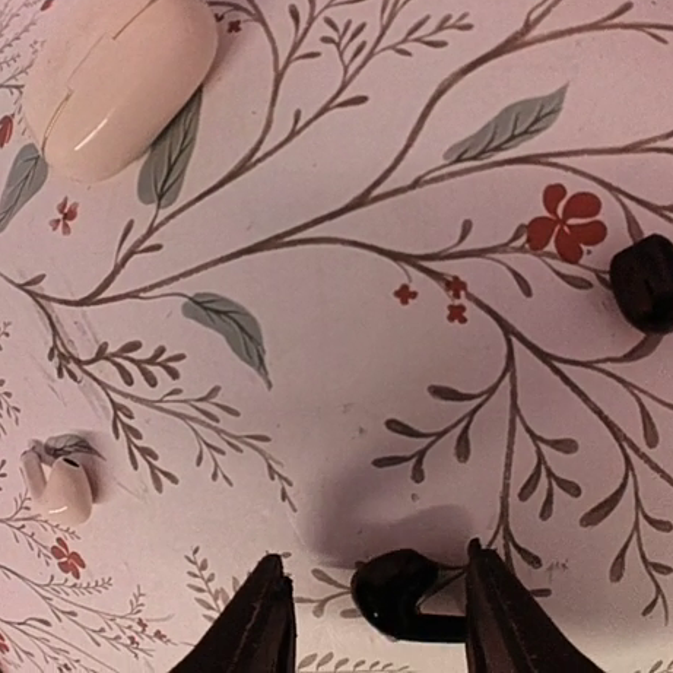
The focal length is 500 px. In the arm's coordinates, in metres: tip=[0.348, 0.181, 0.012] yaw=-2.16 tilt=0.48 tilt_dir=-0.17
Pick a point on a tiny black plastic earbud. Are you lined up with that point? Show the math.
Tiny black plastic earbud: at (397, 586)
Where the gripper would land: (382, 565)
Offset right in the picture ≈ 0.003 m
Offset up in the picture ≈ -0.005 m
Picture right, in the arm's axes = (cos(yaw), sin(yaw)) = (cos(-2.16), sin(-2.16)) = (-0.556, -0.831)
Picture up, in the arm's axes = (-sin(yaw), cos(yaw)) = (0.831, -0.556)
Move = offset right * picture right + offset up * picture up = 0.003 * (-0.556, -0.831) + (-0.005) * (0.831, -0.556) = (-0.006, 0.000) m
Target = tip + move = (0.348, 0.181) + (-0.006, 0.000) = (0.342, 0.181) m
Length of the move = sqrt((-0.006)^2 + 0.000^2) = 0.006 m
Lined up (within 0.02 m)? 0.006 < 0.02, so yes
